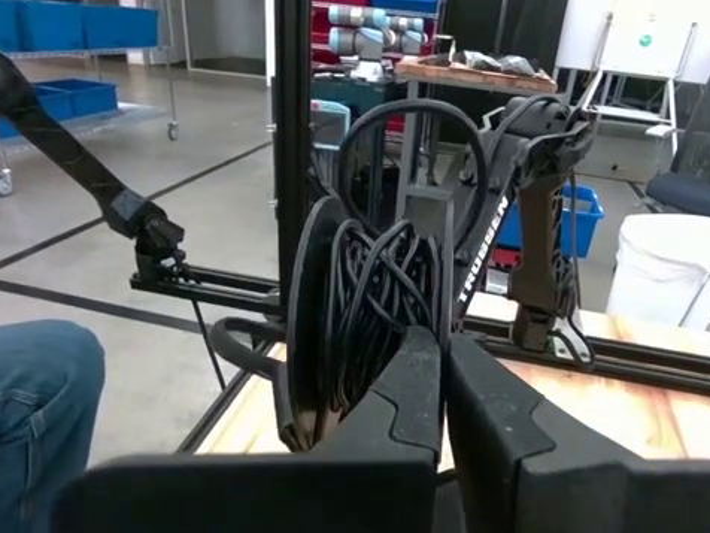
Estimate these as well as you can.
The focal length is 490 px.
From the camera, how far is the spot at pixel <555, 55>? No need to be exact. 4.1 meters
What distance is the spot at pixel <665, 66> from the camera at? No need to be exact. 4.1 meters
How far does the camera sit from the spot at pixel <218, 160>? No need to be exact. 4.0 meters
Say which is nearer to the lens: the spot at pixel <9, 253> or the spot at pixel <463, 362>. the spot at pixel <463, 362>
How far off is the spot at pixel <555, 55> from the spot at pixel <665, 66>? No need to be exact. 1.0 meters
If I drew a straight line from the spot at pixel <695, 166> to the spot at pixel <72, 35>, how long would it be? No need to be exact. 4.2 meters
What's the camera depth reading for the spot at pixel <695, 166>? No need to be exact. 2.6 meters
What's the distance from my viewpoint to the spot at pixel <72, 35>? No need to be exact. 3.5 meters
